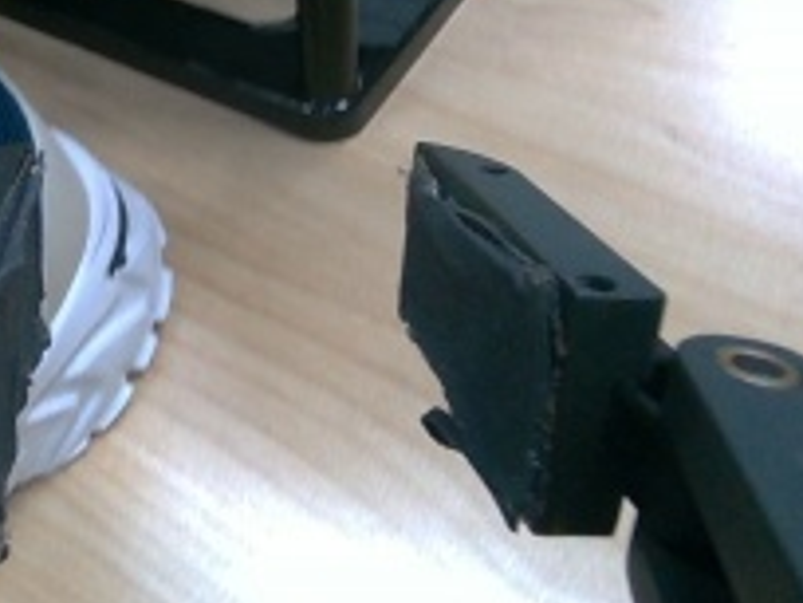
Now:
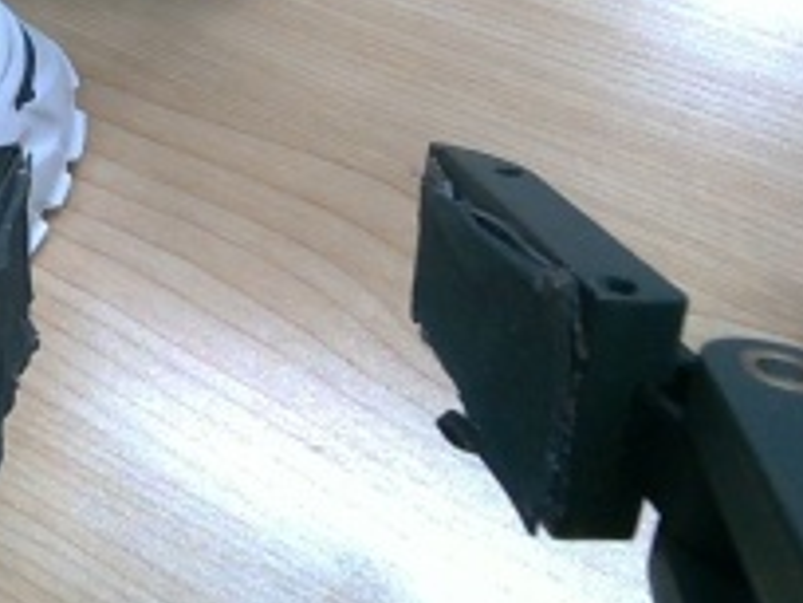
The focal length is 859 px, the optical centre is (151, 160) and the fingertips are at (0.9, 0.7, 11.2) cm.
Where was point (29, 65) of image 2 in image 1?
[122, 229]
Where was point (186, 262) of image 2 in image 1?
[269, 435]
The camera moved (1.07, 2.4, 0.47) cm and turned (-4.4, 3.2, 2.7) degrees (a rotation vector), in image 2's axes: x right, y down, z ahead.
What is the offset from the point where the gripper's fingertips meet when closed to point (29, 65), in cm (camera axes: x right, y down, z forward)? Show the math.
Match in image 1: (122, 229)
Lens distortion: small
Corrected for the turn = (122, 229) rotated by (4.4, -3.2, -2.7) degrees = (76, 165)
Shift in y = 165 - 65 = 100 px
Pixels from centre = 165 - 160 = 5 px
Depth = (focal length × move down - pixels from centre × move ahead) / shift = (859 × 2.4 - 5 × 0.47) / 100 = (2061.6 - 2.35) / 100 = 2059.25 / 100 = 20.6 cm
Right of the camera = (x - centre x) × depth / focal length = (29 - 151) × 20.6 / 859 = -2.9 cm
Down from the camera = (y - centre y) × depth / focal length = (65 - 160) × 20.6 / 859 = -2.3 cm
From the fingertips = (right, down, depth) - fingertips = (-2.9, -2.3, 20.6) - (0.9, 0.7, 11.2) = (-3.8, -3.0, 9.4) cm
Would closing now pinch that exact spot? no
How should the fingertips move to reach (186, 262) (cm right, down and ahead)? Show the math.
Match in image 1: (269, 435)
Lens distortion: small
Corrected for the turn = (269, 435) rotated by (4.4, -3.2, -2.7) degrees = (229, 358)
Shift in y = 358 - 262 = 96 px
Pixels from centre = 358 - 160 = 198 px
Depth = (focal length × move down - pixels from centre × move ahead) / shift = (859 × 2.4 - 198 × 0.47) / 96 = (2061.6 - 93.06) / 96 = 1968.54 / 96 = 20.5 cm
Right of the camera = (x - centre x) × depth / focal length = (186 - 151) × 20.5 / 859 = 0.8 cm
Down from the camera = (y - centre y) × depth / focal length = (262 - 160) × 20.5 / 859 = 2.4 cm
From the fingertips = (right, down, depth) - fingertips = (0.8, 2.4, 20.5) - (0.9, 0.7, 11.2) = (-0.1, 1.7, 9.3) cm
Would closing now pinch that exact spot? no
